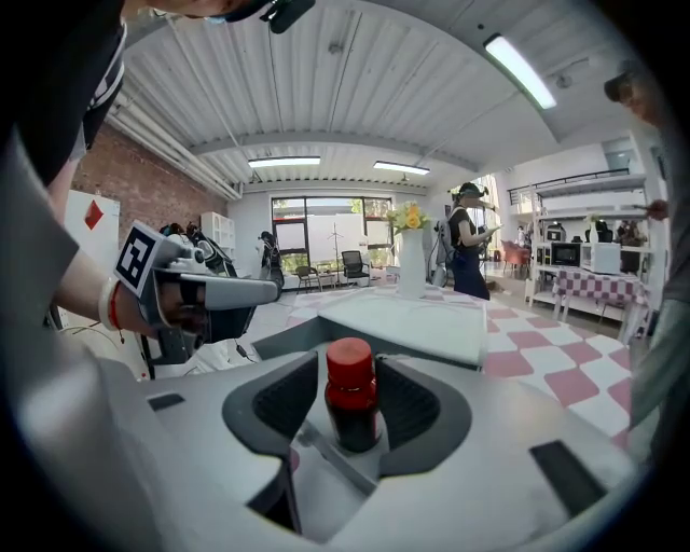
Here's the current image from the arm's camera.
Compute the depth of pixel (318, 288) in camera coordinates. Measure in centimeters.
421 cm
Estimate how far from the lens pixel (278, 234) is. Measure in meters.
4.16 m
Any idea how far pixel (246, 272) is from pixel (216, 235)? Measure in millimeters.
1256 mm
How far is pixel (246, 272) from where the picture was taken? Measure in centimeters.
372 cm
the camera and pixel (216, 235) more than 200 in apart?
Nope
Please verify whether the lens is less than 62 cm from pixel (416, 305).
Yep
